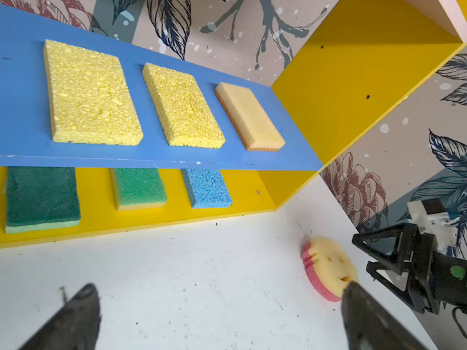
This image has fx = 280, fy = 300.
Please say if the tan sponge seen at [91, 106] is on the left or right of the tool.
left

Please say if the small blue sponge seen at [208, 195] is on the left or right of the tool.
left

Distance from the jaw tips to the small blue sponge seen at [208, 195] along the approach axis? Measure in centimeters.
30.9 centimeters

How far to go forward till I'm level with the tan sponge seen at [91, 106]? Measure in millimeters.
181 millimeters

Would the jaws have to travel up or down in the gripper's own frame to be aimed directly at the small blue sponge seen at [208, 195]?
down

